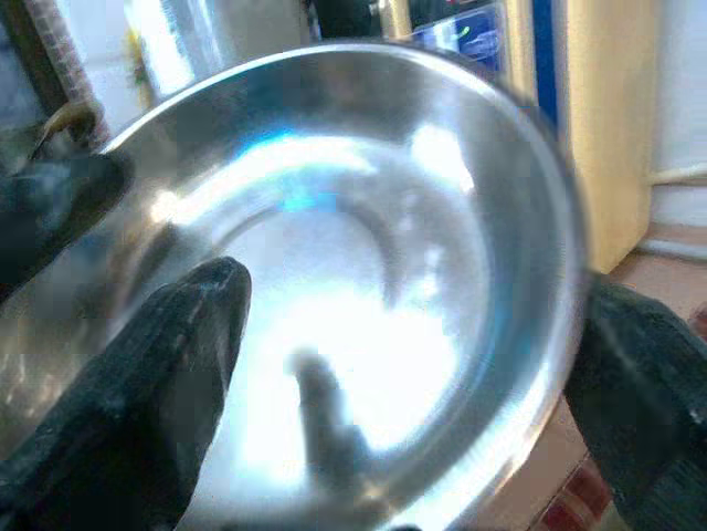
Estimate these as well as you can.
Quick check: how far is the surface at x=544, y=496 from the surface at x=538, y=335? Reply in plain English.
That's roughly 14.7cm.
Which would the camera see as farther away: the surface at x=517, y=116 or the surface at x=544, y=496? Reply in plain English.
I'd go with the surface at x=544, y=496.
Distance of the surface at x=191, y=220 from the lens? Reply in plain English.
Approximately 17.9cm.
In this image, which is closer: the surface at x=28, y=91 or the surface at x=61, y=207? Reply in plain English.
The surface at x=61, y=207, I think.
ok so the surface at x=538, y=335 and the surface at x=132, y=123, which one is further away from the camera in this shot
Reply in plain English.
The surface at x=132, y=123 is the more distant one.
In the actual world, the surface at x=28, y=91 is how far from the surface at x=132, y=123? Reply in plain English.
That's roughly 64.4cm.
